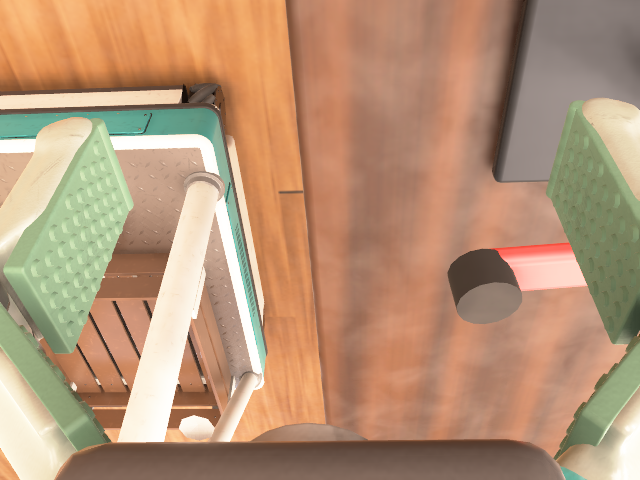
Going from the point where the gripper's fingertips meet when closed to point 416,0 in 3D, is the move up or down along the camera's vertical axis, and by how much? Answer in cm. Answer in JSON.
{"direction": "up", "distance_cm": 10.7}

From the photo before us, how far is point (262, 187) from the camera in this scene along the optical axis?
1.432 metres

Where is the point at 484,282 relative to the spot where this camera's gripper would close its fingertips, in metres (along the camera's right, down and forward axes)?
(0.060, 0.036, 0.097)

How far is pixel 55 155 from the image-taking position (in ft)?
0.387

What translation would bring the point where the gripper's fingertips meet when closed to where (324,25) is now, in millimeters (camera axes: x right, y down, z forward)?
(-1, -98, 197)

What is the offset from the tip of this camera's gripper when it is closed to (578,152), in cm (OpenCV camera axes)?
(4.8, 0.2, -1.4)

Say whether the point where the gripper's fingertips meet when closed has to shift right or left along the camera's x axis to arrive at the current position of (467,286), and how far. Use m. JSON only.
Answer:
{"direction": "right", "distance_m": 0.054}

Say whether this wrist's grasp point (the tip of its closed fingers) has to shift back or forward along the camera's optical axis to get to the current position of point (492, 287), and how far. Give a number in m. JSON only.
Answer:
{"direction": "forward", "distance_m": 0.098}

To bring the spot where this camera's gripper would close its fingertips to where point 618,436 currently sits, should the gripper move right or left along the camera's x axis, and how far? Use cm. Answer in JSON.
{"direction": "right", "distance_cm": 3.3}

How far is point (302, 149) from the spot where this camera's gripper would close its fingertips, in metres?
0.262

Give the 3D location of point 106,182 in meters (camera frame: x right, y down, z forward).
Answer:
(-0.046, -0.012, 0.130)

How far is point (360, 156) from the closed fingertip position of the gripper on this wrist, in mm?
262

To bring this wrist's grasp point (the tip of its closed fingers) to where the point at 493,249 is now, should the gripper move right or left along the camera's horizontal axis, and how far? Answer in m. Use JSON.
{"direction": "right", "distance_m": 0.067}

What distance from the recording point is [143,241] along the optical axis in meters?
1.227

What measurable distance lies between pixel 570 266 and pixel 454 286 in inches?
1.89

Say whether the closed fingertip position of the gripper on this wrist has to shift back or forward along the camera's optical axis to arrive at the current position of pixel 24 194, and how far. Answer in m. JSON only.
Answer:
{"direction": "back", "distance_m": 0.025}

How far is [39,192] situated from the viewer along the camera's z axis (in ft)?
0.361

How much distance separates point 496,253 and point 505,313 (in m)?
0.025

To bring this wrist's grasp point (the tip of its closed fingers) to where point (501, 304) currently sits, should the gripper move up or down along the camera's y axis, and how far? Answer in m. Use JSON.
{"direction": "down", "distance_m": 0.045}
